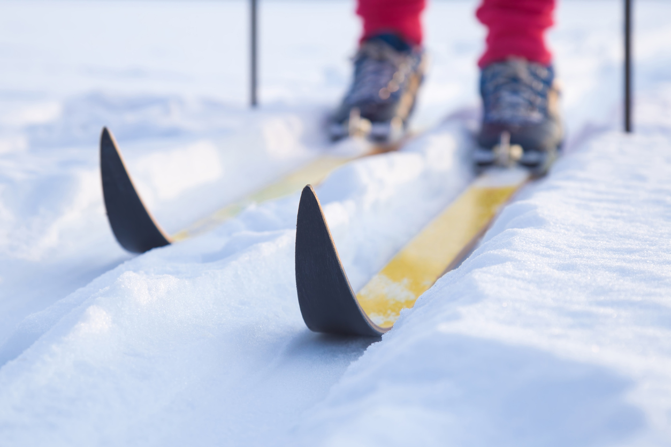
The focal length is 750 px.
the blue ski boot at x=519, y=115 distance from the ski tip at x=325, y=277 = 552 millimetres
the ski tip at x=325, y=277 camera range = 552 millimetres
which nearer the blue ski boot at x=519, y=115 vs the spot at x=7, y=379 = the spot at x=7, y=379
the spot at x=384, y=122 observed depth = 1116 millimetres
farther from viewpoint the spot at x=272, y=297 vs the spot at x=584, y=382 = the spot at x=272, y=297
